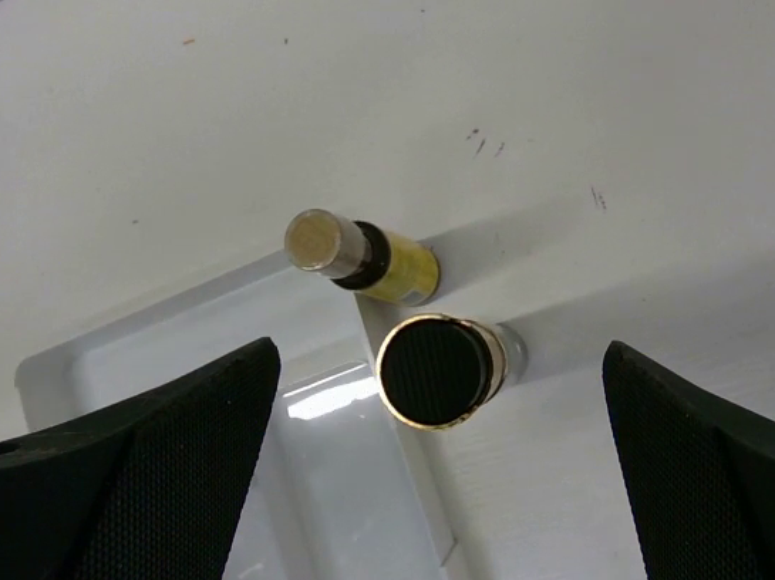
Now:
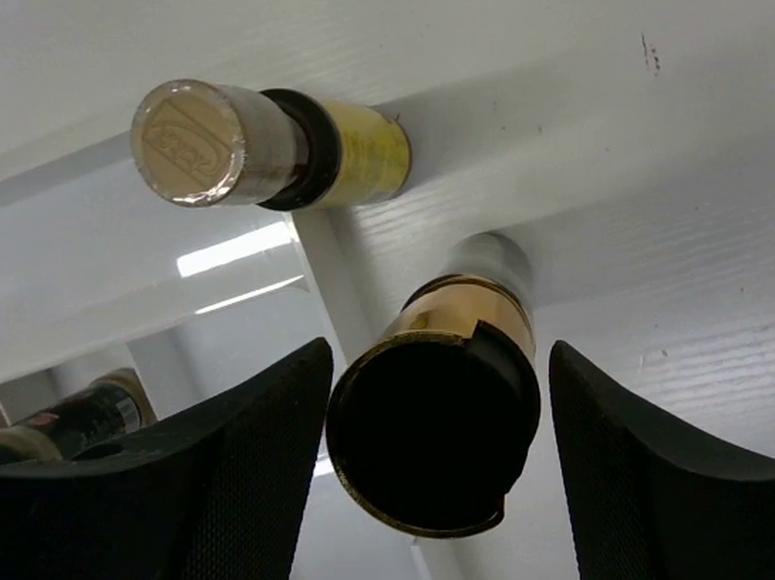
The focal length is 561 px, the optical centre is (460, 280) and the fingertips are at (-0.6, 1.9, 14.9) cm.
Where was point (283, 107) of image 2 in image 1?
[361, 229]
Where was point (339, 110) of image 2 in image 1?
[392, 235]
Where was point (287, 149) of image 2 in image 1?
[361, 249]
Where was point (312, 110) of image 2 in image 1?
[376, 232]
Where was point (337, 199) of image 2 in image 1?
[387, 289]
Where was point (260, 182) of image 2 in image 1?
[344, 264]
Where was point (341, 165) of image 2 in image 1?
[390, 264]
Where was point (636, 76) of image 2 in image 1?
[591, 214]
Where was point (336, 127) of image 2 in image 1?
[388, 241]
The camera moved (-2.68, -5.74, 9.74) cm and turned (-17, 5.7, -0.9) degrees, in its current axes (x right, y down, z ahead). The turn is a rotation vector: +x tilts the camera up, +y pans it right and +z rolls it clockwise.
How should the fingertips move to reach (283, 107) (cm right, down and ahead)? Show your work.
In image 1: (361, 229)
Lens distortion: small
Without the rotation = (361, 229) rotated by (17, -5.7, 0.9) degrees = (294, 45)
Shift in y = 45 - 107 = -62 px
Pixels from centre = 45 - 280 = -235 px
Depth = (focal length * move down - pixels from centre * move ahead) / shift = (561 * (-5.74) - (-235) * 9.74) / (-62) = (-3220.14 - (-2288.9)) / (-62) = -931.24 / (-62) = 15.0 cm
Right of the camera = (x - centre x) * depth / focal length = (283 - 460) * 15.0 / 561 = -4.7 cm
Down from the camera = (y - centre y) * depth / focal length = (107 - 280) * 15.0 / 561 = -4.6 cm
From the fingertips = (right, down, depth) - fingertips = (-4.7, -4.6, 15.0) - (-0.6, 1.9, 14.9) = (-4.1, -6.5, 0.1) cm
Would the fingertips close on that exact spot? no
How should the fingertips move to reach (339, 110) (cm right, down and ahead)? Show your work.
In image 1: (392, 235)
Lens distortion: small
Without the rotation = (392, 235) rotated by (17, -5.7, 0.9) degrees = (329, 54)
Shift in y = 54 - 110 = -56 px
Pixels from centre = 54 - 280 = -226 px
Depth = (focal length * move down - pixels from centre * move ahead) / shift = (561 * (-5.74) - (-226) * 9.74) / (-56) = (-3220.14 - (-2201.24)) / (-56) = -1018.9 / (-56) = 18.2 cm
Right of the camera = (x - centre x) * depth / focal length = (339 - 460) * 18.2 / 561 = -3.9 cm
Down from the camera = (y - centre y) * depth / focal length = (110 - 280) * 18.2 / 561 = -5.5 cm
From the fingertips = (right, down, depth) - fingertips = (-3.9, -5.5, 18.2) - (-0.6, 1.9, 14.9) = (-3.3, -7.4, 3.3) cm
Would the fingertips close on that exact spot? no
